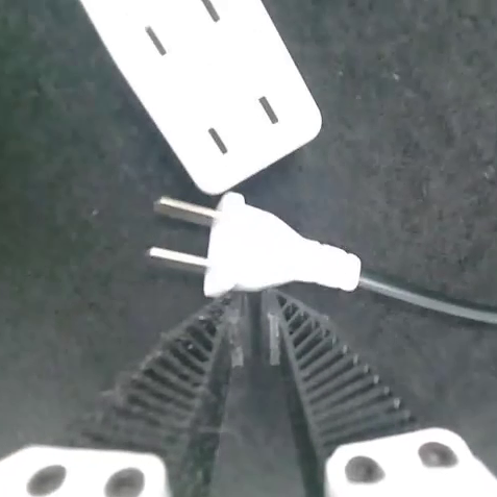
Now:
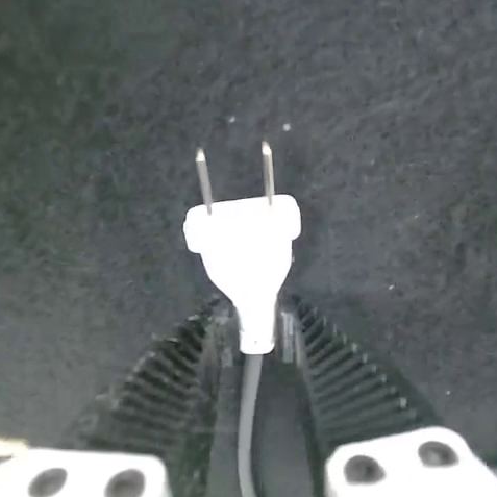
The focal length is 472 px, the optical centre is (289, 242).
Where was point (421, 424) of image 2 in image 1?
on the gripper
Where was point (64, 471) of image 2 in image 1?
on the gripper
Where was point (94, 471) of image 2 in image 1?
on the gripper
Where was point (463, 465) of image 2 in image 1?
on the gripper
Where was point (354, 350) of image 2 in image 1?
on the gripper
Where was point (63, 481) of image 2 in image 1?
on the gripper
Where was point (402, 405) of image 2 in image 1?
on the gripper
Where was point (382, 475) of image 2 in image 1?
on the gripper
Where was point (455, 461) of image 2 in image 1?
on the gripper
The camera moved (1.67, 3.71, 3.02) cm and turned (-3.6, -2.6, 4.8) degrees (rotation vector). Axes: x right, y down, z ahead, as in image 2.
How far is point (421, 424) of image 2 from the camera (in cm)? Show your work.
Same point in image 1: it moves with the camera, so can't triangulate
Estimated depth ≈ 8.2 cm
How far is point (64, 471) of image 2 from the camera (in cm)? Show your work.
Same point in image 1: it moves with the camera, so can't triangulate
Estimated depth ≈ 7.1 cm
